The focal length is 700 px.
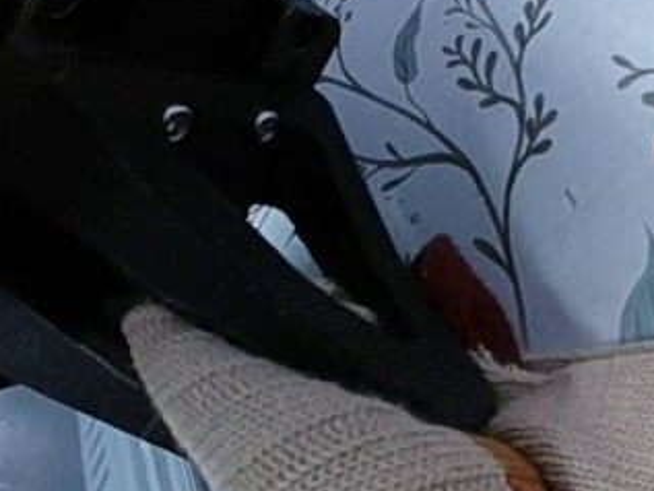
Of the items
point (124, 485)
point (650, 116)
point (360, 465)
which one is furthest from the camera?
point (124, 485)

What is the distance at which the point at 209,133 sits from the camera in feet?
0.361

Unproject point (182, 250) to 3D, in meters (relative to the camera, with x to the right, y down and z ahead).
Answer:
(-0.019, 0.001, 0.091)

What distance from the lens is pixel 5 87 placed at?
96 millimetres

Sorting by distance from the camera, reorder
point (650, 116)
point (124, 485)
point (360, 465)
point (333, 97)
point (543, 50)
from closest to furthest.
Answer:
point (360, 465) < point (650, 116) < point (543, 50) < point (333, 97) < point (124, 485)

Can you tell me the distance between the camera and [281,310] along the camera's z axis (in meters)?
0.089

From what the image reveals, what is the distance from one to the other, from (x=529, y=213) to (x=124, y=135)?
0.072 meters

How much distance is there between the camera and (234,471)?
79 mm

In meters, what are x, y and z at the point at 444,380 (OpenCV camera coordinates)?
(0.016, 0.019, 0.095)

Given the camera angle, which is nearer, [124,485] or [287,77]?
[287,77]

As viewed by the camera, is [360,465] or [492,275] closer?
[360,465]

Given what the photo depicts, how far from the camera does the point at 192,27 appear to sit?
0.115m

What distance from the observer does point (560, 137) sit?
0.124 meters

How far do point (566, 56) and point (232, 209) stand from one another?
0.076 metres

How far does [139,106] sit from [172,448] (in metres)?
0.052

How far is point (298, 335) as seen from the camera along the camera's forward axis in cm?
8.9

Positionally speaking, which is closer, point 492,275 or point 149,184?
point 149,184

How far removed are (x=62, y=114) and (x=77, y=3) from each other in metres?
0.025

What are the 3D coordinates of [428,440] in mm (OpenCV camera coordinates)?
(11, 22, 78)

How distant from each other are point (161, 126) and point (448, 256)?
0.066 meters

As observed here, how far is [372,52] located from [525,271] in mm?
93

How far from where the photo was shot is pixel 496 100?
142mm

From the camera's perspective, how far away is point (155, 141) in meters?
0.094
